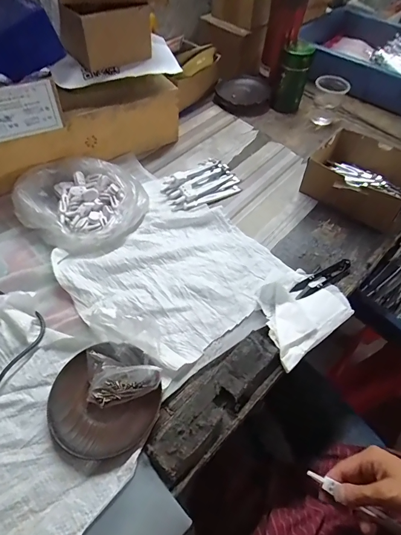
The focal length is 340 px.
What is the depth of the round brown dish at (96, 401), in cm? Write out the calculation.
Endpoints: (104, 342), (103, 459)
Actual size ≈ 12.5 cm
Size in the image = √((104 − 103)² + (459 − 342)²) = 117 px
Depth = focal length × actual size ÷ size in the image = 340 × 12.5 ÷ 117 = 36.3 cm
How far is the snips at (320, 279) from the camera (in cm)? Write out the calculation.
Endpoints: (290, 292), (350, 262)
Actual size ≈ 9.6 cm
Size in the image = √((350 − 290)² + (292 − 262)²) = 67 px
Depth = focal length × actual size ÷ size in the image = 340 × 9.6 ÷ 67 = 48.7 cm
